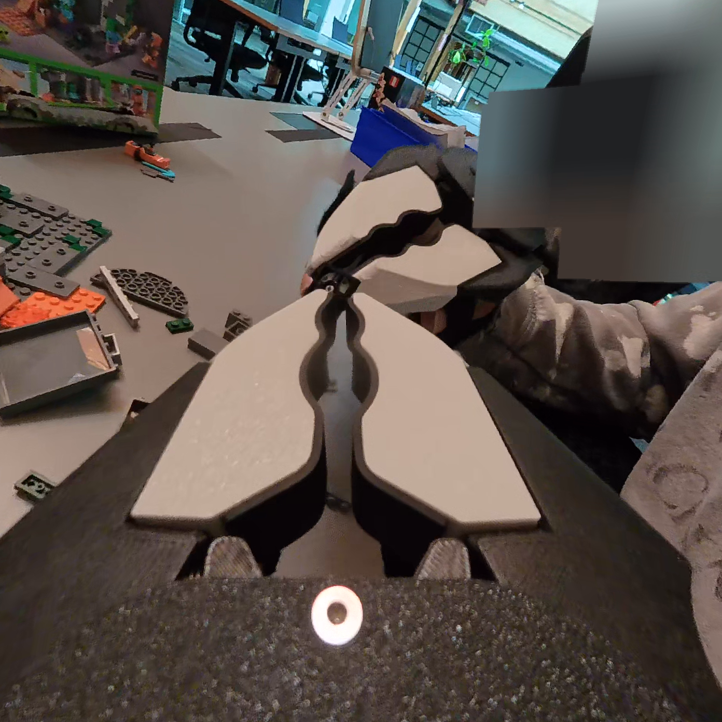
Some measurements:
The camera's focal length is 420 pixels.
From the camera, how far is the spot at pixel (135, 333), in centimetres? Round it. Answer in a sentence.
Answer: The camera sees the spot at pixel (135, 333) at a depth of 25 cm.
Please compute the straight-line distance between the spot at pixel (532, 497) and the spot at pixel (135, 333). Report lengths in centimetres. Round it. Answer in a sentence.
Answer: The actual distance between the spot at pixel (532, 497) and the spot at pixel (135, 333) is close to 25 cm.
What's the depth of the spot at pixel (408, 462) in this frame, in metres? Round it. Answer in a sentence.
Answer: The range from the camera to the spot at pixel (408, 462) is 0.07 m.
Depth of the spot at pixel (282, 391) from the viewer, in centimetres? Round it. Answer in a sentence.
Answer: The camera sees the spot at pixel (282, 391) at a depth of 9 cm.
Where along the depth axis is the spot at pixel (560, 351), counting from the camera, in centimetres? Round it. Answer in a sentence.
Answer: The distance between the lens and the spot at pixel (560, 351) is 32 cm.
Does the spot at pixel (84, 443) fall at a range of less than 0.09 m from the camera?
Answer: no
